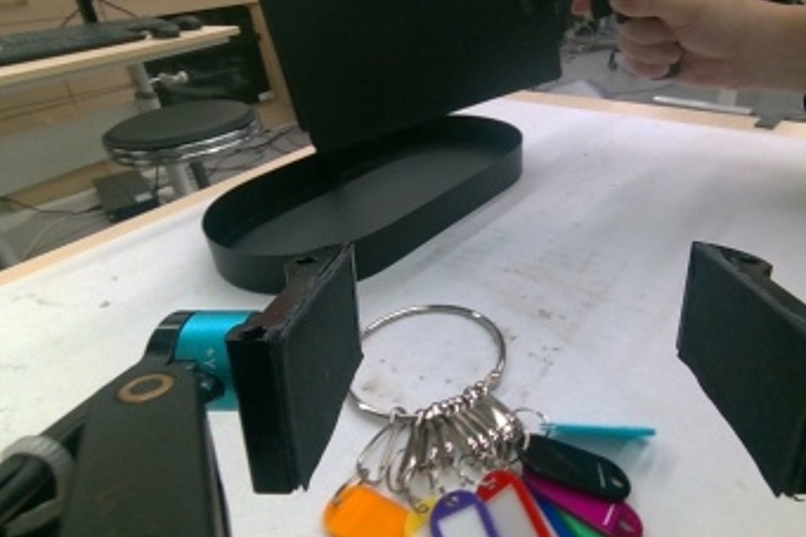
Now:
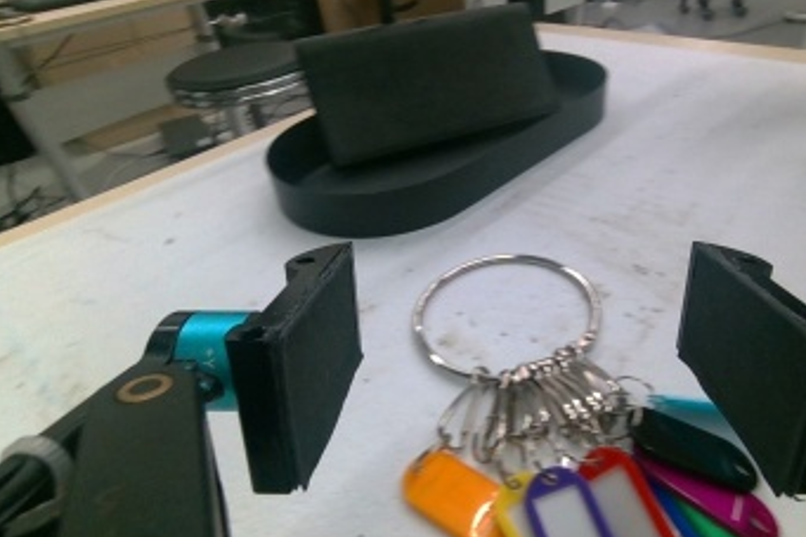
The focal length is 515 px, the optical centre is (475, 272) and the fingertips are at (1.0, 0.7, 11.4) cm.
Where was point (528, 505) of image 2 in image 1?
[433, 526]
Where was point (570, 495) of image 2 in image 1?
[469, 514]
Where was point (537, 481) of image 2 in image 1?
[441, 504]
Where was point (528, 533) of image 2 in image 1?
out of view
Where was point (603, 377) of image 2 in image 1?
[504, 410]
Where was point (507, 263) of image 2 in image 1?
[427, 313]
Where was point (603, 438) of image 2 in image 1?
[500, 463]
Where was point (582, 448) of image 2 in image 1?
[481, 473]
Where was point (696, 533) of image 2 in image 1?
out of view
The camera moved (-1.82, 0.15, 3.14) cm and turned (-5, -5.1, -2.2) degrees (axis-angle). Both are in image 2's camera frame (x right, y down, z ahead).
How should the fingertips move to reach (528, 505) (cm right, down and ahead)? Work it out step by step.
Match in image 1: (433, 526)
Lens distortion: small
With the camera's turn undone = (433, 526) rotated by (5, 5.1, 2.2) degrees = (471, 471)
Disparity in x = 471 - 528 = -57 px
Pixels from centre = 471 - 475 = -4 px
Depth = (focal length * move right - pixels from centre * move ahead) / disparity = (515 * (-1.82) - (-4) * 3.14) / (-57) = (-937.3 - (-12.56)) / (-57) = -924.74 / (-57) = 16.2 cm
Right of the camera = (x - centre x) * depth / focal length = (528 - 475) * 16.2 / 515 = 1.7 cm
Down from the camera = (y - centre y) * depth / focal length = (505 - 272) * 16.2 / 515 = 7.3 cm
Offset = (right, down, depth) - fingertips = (1.7, 7.3, 16.2) - (1.0, 0.7, 11.4) = (0.7, 6.6, 4.8) cm
Between the fingers? no
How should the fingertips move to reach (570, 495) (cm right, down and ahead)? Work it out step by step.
Match in image 1: (469, 514)
Lens distortion: small
With the camera's turn undone = (469, 514) rotated by (5, 5.1, 2.2) degrees = (506, 462)
Disparity in x = 506 - 570 = -64 px
Pixels from centre = 506 - 475 = 31 px
Depth = (focal length * move right - pixels from centre * move ahead) / disparity = (515 * (-1.82) - 31 * 3.14) / (-64) = (-937.3 - 97.34) / (-64) = -1034.64 / (-64) = 16.2 cm
Right of the camera = (x - centre x) * depth / focal length = (570 - 475) * 16.2 / 515 = 3.0 cm
Down from the camera = (y - centre y) * depth / focal length = (495 - 272) * 16.2 / 515 = 7.0 cm
Offset = (right, down, depth) - fingertips = (3.0, 7.0, 16.2) - (1.0, 0.7, 11.4) = (2.0, 6.3, 4.8) cm
Between the fingers? no
